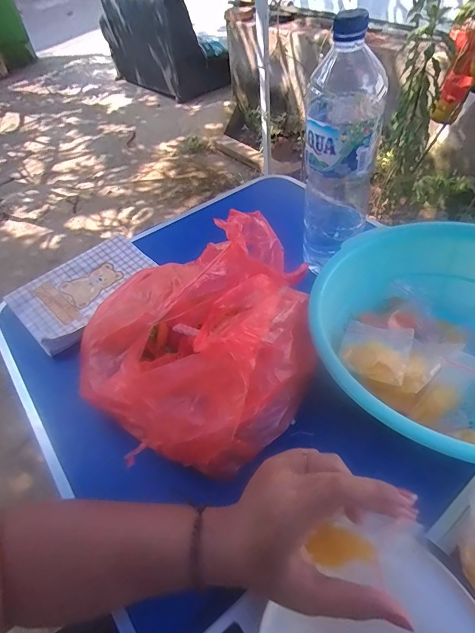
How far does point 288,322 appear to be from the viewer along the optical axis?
15.12 inches

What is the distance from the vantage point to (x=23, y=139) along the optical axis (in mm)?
2382

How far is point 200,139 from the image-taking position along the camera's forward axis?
7.267ft

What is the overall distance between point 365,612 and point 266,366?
19.3cm

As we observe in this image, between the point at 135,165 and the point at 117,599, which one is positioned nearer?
the point at 117,599

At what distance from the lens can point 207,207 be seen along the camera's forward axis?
69.8 centimetres

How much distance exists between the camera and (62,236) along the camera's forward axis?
178.6 centimetres

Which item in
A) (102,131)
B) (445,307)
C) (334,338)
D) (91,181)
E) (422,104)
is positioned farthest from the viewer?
(102,131)

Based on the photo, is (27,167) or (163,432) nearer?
(163,432)

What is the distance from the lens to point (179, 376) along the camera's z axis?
327mm

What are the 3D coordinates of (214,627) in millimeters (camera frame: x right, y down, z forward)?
(-18, 244, 284)

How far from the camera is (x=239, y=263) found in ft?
1.376

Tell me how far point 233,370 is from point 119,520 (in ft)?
0.498

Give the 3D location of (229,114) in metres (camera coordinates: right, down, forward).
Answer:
(-0.047, -1.262, 2.272)

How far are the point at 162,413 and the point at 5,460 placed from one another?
1.037 metres

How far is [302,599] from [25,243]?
1.969m

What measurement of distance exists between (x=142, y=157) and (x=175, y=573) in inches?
90.68

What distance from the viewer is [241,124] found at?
7.771ft

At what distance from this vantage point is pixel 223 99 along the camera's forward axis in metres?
2.410

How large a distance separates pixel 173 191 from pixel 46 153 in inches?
36.07

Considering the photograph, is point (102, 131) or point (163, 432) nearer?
point (163, 432)

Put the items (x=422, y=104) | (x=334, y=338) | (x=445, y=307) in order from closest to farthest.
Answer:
1. (x=334, y=338)
2. (x=445, y=307)
3. (x=422, y=104)

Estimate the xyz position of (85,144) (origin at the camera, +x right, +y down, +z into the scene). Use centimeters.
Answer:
(-94.1, -106.3, 225.1)
